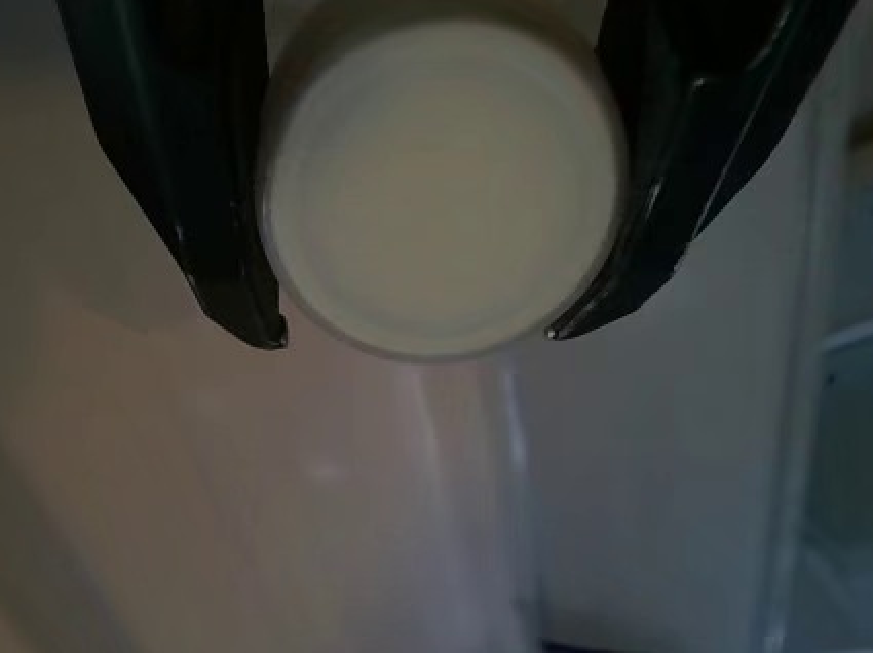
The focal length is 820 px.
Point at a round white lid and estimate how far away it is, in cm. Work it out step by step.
Pixel: (442, 169)
Edges: (263, 188), (619, 188)
Span in the image = 619 - 263 = 356 px
Actual span: about 3.4 cm
Depth = focal length * actual span / span in the image = 820 * 3.4 / 356 = 7.8 cm
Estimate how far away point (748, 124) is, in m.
0.071
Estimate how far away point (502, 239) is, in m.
0.080
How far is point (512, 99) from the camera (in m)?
0.072
